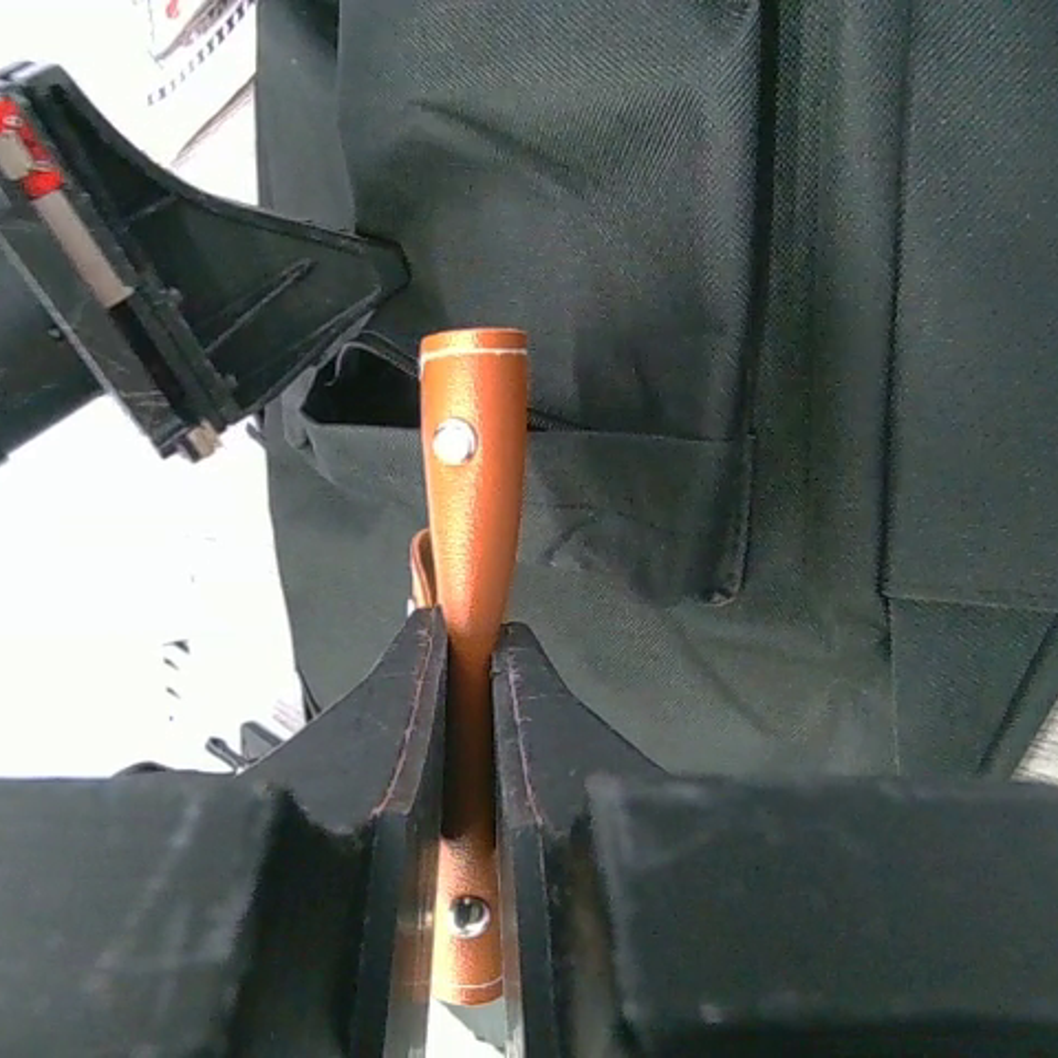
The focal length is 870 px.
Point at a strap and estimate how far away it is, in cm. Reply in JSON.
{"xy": [470, 369], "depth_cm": 12.3}
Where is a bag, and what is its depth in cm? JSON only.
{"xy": [838, 263], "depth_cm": 16.9}
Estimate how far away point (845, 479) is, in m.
0.184
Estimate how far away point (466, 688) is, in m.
0.128
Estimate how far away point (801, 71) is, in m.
0.161
